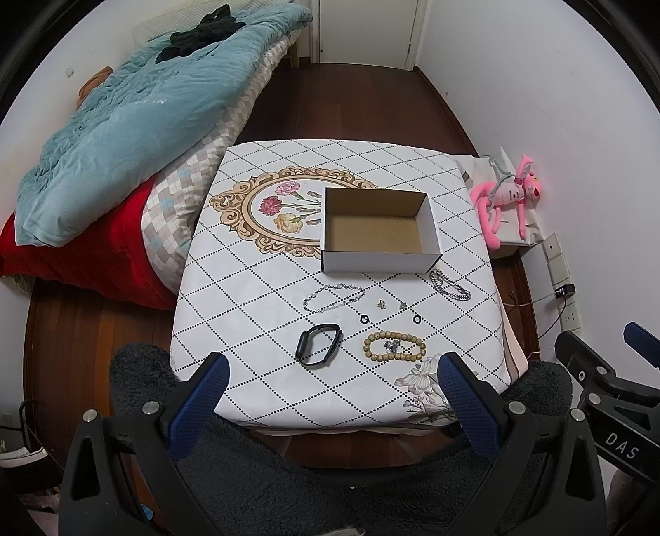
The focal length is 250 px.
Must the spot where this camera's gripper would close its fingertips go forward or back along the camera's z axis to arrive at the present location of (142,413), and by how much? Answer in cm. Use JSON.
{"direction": "back", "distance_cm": 7.3}

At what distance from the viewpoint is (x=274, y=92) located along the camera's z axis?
1399 mm

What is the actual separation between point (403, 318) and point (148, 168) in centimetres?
58.0

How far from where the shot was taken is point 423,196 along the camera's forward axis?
39.7 centimetres

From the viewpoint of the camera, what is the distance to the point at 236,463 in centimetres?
24.4

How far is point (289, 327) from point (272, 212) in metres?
0.218

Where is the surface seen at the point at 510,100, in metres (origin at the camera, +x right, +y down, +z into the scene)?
(0.787, -0.789, 0.687)

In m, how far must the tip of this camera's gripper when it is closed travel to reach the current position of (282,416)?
0.259

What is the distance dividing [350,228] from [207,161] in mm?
395

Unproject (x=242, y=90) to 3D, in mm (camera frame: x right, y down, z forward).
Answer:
(-280, -591, 592)

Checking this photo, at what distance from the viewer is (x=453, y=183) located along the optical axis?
497 millimetres

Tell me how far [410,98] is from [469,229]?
1586mm

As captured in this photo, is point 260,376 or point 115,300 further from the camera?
point 115,300

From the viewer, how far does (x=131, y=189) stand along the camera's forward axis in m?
0.381

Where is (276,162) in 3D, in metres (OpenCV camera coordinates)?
(-0.123, -0.257, 0.503)

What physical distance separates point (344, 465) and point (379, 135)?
149.8cm

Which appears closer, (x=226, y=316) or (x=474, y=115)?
(x=226, y=316)

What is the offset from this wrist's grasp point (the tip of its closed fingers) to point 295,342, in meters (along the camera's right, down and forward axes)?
(-0.053, 0.057, 0.234)

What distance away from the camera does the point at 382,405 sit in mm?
329

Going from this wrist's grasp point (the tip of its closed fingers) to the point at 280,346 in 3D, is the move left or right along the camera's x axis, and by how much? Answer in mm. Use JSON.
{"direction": "left", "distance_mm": 76}

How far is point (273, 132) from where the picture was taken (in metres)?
1.196

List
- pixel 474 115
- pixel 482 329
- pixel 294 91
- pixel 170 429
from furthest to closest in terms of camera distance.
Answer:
pixel 294 91, pixel 474 115, pixel 482 329, pixel 170 429

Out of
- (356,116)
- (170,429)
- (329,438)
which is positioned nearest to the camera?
(170,429)

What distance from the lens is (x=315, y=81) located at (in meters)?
1.483

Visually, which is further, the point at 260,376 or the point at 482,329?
the point at 482,329

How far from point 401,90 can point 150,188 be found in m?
1.863

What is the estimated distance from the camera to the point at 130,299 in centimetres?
58.1
